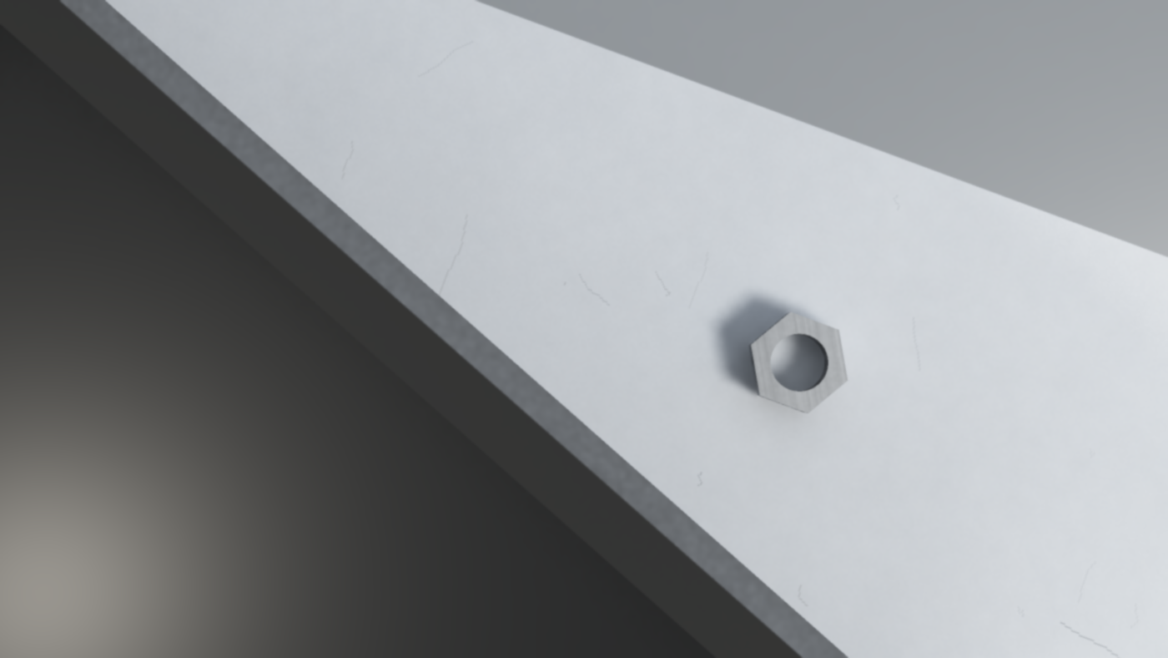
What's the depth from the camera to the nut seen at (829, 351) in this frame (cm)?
44.6 centimeters.
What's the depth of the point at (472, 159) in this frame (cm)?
45.6 centimeters.
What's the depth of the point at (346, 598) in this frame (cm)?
45.2 centimeters.
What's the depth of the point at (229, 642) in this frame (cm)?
45.2 centimeters.
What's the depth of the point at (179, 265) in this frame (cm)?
45.4 centimeters.
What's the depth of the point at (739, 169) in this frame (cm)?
45.6 centimeters.
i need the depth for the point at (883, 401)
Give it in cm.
45.5 centimeters.
